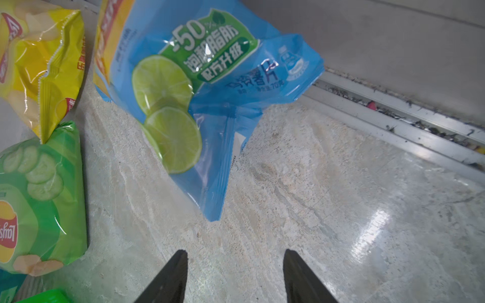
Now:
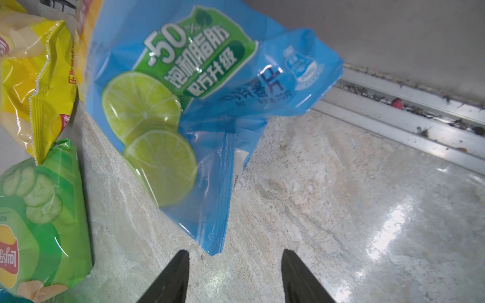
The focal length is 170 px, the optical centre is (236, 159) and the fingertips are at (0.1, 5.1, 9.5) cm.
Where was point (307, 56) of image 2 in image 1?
[296, 54]
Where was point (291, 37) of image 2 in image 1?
[285, 39]
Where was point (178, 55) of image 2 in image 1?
[197, 45]
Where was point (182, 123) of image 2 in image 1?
[191, 105]
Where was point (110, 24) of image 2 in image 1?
[145, 16]
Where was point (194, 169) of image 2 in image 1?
[199, 146]
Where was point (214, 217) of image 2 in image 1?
[215, 188]
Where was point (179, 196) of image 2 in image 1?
[186, 166]
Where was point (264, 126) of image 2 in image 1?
[260, 116]
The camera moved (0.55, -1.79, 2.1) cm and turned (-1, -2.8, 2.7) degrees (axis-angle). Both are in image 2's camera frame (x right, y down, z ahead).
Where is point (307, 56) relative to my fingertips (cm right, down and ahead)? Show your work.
Match in image 1: (296, 54)
Lens distortion: small, but non-square pixels can throw off triangulation
Depth by eye ≈ 7.9 cm
Right of the camera ≈ 3.3 cm
Down from the camera ≈ -4.4 cm
Offset = (right, down, depth) − fingertips = (3.3, -4.4, 7.9) − (0.1, 5.1, 9.5) = (3.2, -9.5, -1.6) cm
If I closed now, would that point be between the fingertips? no
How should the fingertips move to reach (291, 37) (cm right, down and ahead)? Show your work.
Match in image 1: (285, 39)
Lens distortion: small
With the camera's turn undone = (285, 39) rotated by (1, 2.8, -2.7) degrees = (289, 30)
Disparity in y = 30 − 37 = -7 px, too small to triangulate
Depth by eye ≈ 7.8 cm
Right of the camera ≈ 2.6 cm
Down from the camera ≈ -5.2 cm
Offset = (right, down, depth) − fingertips = (2.6, -5.2, 7.8) − (0.1, 5.1, 9.5) = (2.5, -10.3, -1.7) cm
If I closed now, would that point be between the fingertips? no
